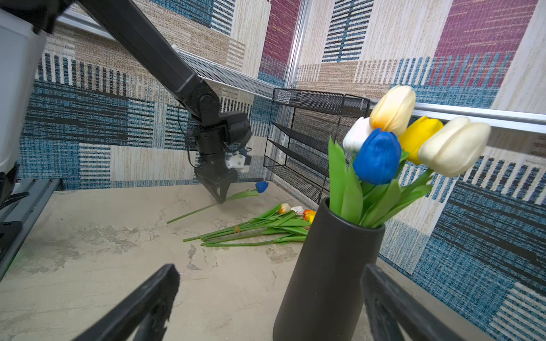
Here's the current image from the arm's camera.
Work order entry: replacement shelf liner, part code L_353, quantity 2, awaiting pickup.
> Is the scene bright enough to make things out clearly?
Yes, it's evenly lit and most things are easy to make out.
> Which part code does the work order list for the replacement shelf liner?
The part code listed is L_353.
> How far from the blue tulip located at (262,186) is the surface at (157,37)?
~21.2 inches
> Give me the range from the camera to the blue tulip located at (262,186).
~29.6 inches
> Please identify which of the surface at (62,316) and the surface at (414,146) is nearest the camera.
The surface at (414,146)
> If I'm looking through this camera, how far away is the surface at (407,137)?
~7.7 inches
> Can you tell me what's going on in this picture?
A robot arm reaches over a table where some tulips lie loose and others stand in a dark vase, with patterned panels behind.
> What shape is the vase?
A tall, roughly cylindrical shape
